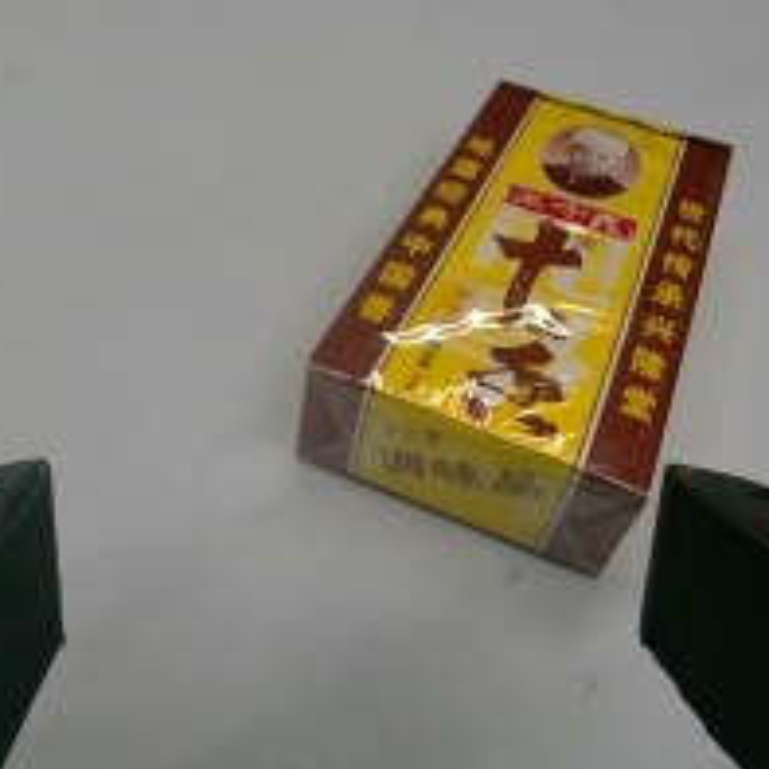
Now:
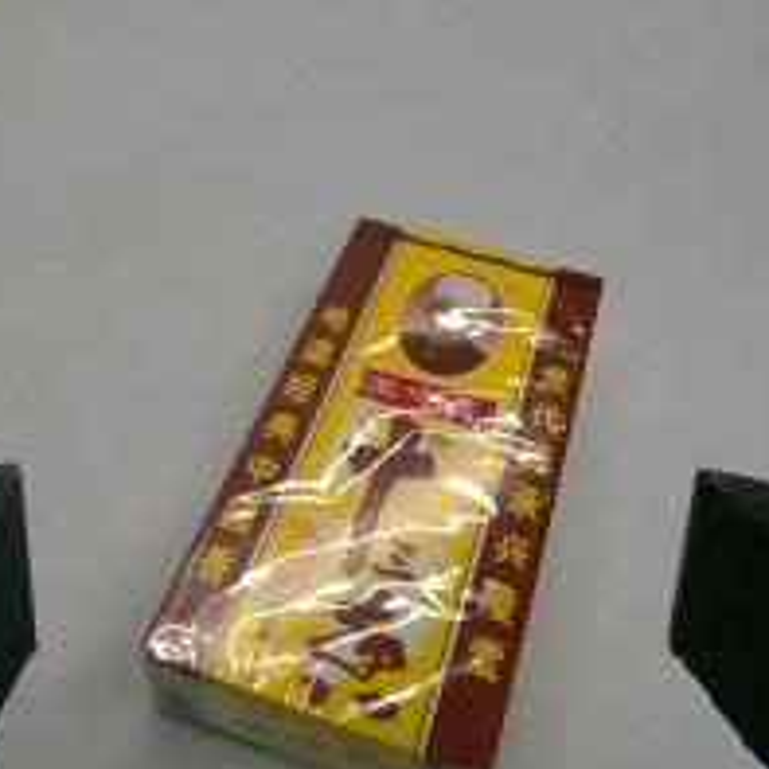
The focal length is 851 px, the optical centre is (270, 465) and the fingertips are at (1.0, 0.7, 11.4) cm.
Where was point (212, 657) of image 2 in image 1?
[374, 378]
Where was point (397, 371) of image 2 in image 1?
[541, 189]
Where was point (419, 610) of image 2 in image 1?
[574, 361]
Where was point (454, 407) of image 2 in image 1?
[598, 221]
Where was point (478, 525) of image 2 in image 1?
[625, 306]
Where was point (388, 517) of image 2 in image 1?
[539, 292]
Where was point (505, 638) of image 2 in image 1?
[657, 390]
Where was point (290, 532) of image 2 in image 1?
[447, 292]
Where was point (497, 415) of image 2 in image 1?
[639, 231]
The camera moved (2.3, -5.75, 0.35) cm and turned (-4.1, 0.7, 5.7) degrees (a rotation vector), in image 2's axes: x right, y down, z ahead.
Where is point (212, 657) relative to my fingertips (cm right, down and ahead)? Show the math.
In image 1: (374, 378)
Lens distortion: small
With the camera's turn undone = (374, 378) rotated by (4.1, -0.7, -5.7) degrees = (352, 307)
Disparity in y = 307 − 657 = -350 px
Pixels from centre = 307 − 465 = -158 px
Depth = (focal length × move down − pixels from centre × move ahead) / disparity = (851 × (-5.75) − (-158) × 0.35) / (-350) = (-4893.25 − (-55.3)) / (-350) = -4837.95 / (-350) = 13.8 cm
Right of the camera = (x − centre x) × depth / focal length = (212 − 270) × 13.8 / 851 = -0.9 cm
Down from the camera = (y − centre y) × depth / focal length = (657 − 465) × 13.8 / 851 = 3.1 cm
Offset = (right, down, depth) − fingertips = (-0.9, 3.1, 13.8) − (1.0, 0.7, 11.4) = (-1.9, 2.4, 2.4) cm
Between the fingers? no
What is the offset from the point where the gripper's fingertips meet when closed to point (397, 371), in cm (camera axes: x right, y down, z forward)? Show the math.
In image 1: (541, 189)
Lens distortion: small
With the camera's turn undone = (541, 189) rotated by (4.1, -0.7, -5.7) degrees = (504, 95)
Disparity in y = 95 − 371 = -276 px
Pixels from centre = 95 − 465 = -370 px
Depth = (focal length × move down − pixels from centre × move ahead) / disparity = (851 × (-5.75) − (-370) × 0.35) / (-276) = (-4893.25 − (-129.5)) / (-276) = -4763.75 / (-276) = 17.3 cm
Right of the camera = (x − centre x) × depth / focal length = (397 − 270) × 17.3 / 851 = 2.6 cm
Down from the camera = (y − centre y) × depth / focal length = (371 − 465) × 17.3 / 851 = -1.9 cm
Offset = (right, down, depth) − fingertips = (2.6, -1.9, 17.3) − (1.0, 0.7, 11.4) = (1.6, -2.6, 5.9) cm
Between the fingers? no
